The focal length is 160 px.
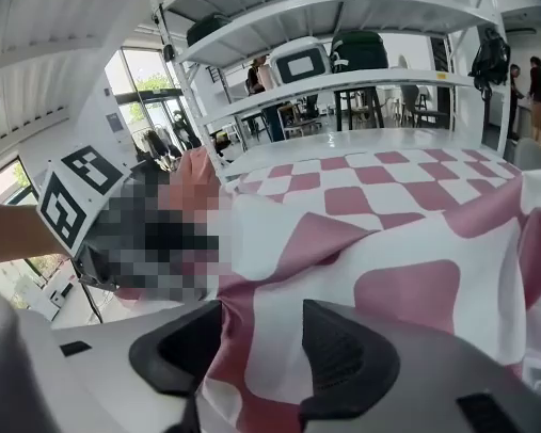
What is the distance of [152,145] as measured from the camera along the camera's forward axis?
3.40 metres

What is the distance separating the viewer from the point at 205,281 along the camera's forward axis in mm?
178

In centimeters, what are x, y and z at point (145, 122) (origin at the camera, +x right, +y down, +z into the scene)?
(-348.4, -270.7, 348.2)

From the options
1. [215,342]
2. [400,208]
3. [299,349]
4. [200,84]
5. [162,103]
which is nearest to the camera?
[215,342]

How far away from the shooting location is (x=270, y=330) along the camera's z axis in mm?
121

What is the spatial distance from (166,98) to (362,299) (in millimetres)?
6747

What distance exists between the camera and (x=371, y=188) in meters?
0.25

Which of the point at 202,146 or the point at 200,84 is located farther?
the point at 200,84

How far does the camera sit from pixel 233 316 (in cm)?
13.7

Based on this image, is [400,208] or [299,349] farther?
[400,208]

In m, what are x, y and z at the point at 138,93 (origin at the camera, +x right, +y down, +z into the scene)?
(-3.747, -3.601, 3.154)

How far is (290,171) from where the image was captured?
1.347 ft

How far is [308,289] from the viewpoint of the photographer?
14.2 cm

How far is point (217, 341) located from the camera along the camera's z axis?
0.08 m

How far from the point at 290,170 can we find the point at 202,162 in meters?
1.57

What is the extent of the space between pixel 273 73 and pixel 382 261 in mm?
1034

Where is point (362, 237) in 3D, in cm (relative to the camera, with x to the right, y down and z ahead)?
(10.3, 2.3, 16.7)

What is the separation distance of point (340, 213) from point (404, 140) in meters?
1.12

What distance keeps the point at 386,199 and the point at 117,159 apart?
4593 mm

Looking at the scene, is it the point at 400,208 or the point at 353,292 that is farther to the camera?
the point at 400,208

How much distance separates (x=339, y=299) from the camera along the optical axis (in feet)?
0.43

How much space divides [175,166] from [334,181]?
16.613 feet

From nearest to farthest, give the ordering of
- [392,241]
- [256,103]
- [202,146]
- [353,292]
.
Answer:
[353,292] < [392,241] < [256,103] < [202,146]
